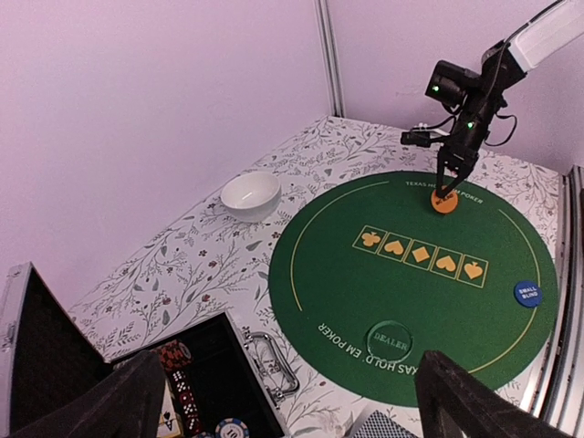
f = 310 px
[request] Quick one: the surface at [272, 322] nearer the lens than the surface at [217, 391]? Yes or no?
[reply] No
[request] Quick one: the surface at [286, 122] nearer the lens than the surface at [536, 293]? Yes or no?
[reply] No
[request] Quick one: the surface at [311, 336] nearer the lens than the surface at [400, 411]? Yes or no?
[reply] No
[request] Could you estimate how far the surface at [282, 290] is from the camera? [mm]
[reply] 467 millimeters
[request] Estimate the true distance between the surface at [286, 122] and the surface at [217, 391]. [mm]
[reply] 688 millimeters
